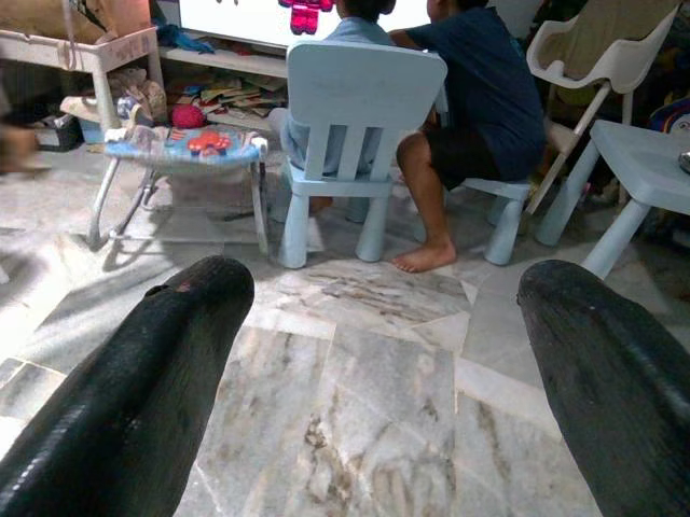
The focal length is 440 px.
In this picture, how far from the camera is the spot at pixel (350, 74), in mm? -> ~957 mm.
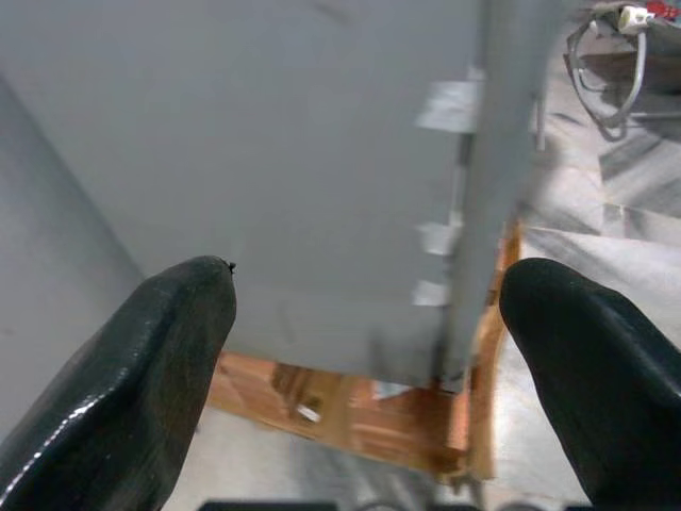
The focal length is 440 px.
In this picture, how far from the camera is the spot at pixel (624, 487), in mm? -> ~65 mm.
